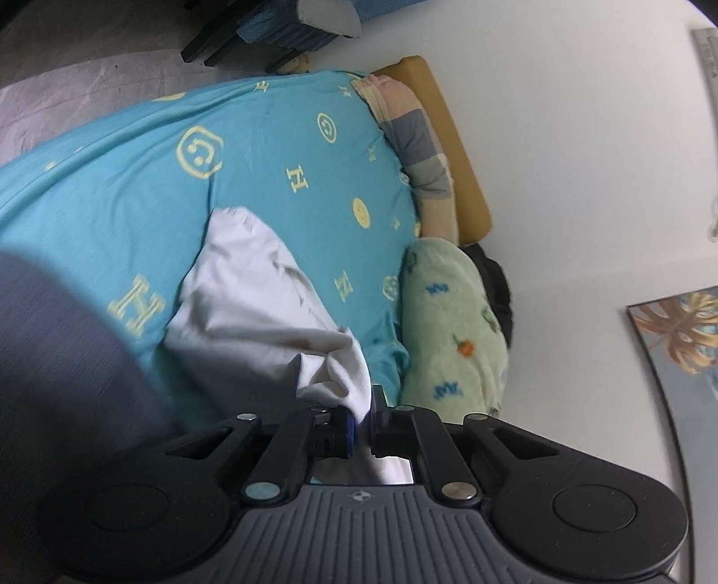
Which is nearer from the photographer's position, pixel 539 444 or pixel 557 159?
pixel 539 444

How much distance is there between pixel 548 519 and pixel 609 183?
66.45 inches

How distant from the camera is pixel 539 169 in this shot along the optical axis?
1.241m

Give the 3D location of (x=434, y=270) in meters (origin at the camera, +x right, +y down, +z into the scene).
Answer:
(0.180, -0.108, 0.813)

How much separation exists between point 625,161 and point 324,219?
4.776ft

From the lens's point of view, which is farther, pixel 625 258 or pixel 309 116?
pixel 625 258

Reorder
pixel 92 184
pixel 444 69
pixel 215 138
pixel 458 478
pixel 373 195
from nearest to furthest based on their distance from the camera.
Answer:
pixel 458 478
pixel 92 184
pixel 215 138
pixel 373 195
pixel 444 69

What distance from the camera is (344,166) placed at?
2.238ft

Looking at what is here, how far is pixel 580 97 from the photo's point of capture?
3.174 ft

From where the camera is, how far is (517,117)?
3.725ft

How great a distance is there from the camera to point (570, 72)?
916 mm

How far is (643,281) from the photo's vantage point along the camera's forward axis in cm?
121.1

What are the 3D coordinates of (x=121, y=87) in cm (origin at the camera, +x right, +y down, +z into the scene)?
(-63.2, -59.5, 55.2)

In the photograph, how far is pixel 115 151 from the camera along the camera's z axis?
0.815 feet

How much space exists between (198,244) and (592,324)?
1.481 meters

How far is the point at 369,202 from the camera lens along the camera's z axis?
763 millimetres

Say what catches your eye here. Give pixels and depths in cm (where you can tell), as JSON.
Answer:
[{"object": "turquoise sheet", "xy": [278, 148], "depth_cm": 49.1}, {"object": "checked pillow", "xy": [422, 148], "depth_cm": 96.9}, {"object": "white garment", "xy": [251, 306]}, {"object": "green fleece blanket", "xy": [453, 324], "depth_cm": 74.1}, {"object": "yellow headboard", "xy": [453, 148], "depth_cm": 121.9}]

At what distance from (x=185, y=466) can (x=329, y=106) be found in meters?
0.793
